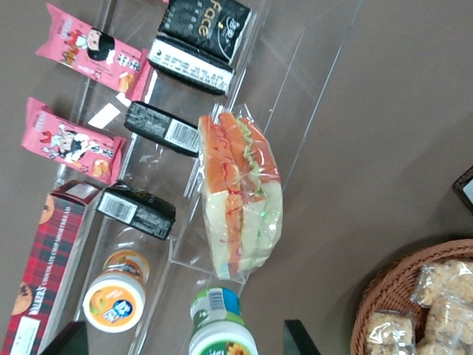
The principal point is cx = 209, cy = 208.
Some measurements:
**Question:** camera frame (x forward, y right, z down): where is the sandwich relative to the fingertip point, in millimetres?
**Answer:** (52, 29, -57)

**Question:** If the gripper had to move its fingertip point to the green-lidded jar, what x, y, z displacement in millimetres along the camera axes (x forward, y right, z down) would that be?
**Answer:** (101, 21, 55)

